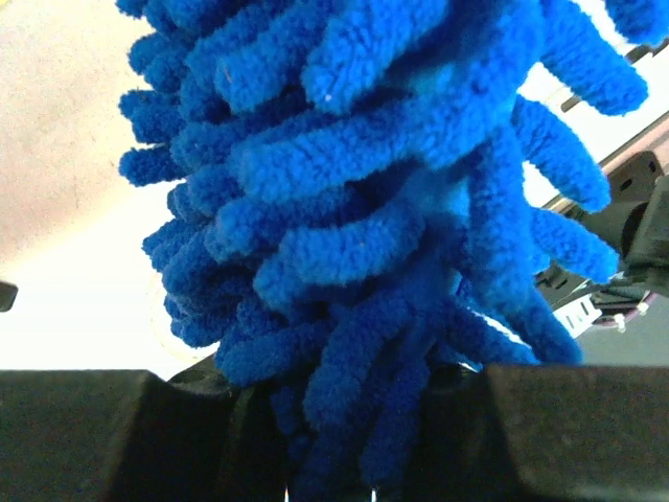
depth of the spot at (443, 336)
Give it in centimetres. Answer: Somewhere near 7.6 centimetres.
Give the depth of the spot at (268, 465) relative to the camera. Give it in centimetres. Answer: Roughly 7.6 centimetres from the viewpoint.
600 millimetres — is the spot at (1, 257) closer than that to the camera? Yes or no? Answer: yes
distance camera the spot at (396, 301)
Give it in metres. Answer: That's 0.070 metres.
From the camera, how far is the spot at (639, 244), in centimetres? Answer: 30.2 centimetres.
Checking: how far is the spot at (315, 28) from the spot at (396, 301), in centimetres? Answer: approx 4.4 centimetres
